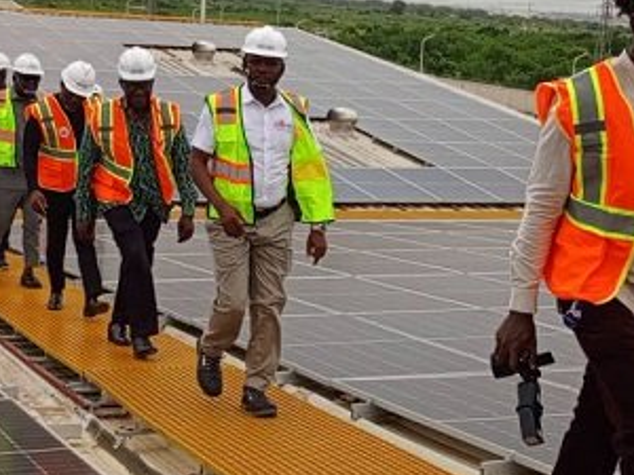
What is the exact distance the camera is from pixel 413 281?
11811 millimetres

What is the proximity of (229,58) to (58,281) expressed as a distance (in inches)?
695

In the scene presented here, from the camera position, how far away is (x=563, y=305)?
4368 mm

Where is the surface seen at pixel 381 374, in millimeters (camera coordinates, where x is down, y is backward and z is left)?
(771, -7956, -362)

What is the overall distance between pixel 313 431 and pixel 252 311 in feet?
2.57

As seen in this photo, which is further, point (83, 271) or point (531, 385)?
point (83, 271)

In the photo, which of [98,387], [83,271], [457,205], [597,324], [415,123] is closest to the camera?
[597,324]

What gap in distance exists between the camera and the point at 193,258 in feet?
42.0

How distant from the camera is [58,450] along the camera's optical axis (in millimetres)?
6611

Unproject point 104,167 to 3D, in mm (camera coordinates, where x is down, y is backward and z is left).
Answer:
(-431, -8779, 1311)

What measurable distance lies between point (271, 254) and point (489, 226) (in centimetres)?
1012

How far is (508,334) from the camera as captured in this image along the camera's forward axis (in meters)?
4.39

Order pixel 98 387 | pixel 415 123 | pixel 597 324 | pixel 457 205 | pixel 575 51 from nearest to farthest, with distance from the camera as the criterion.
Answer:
pixel 597 324 → pixel 98 387 → pixel 457 205 → pixel 415 123 → pixel 575 51

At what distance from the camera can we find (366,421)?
7.20 meters

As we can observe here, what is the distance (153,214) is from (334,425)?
2372 mm

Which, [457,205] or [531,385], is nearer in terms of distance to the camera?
[531,385]

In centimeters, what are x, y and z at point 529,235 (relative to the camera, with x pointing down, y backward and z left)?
(-1, -443, -67)

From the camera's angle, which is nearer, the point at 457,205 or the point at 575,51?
the point at 457,205

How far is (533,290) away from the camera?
4.38 metres

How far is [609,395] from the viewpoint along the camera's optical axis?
420 cm

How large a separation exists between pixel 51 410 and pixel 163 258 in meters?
5.19

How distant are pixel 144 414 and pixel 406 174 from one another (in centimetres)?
1282

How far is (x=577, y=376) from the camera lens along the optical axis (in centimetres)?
813
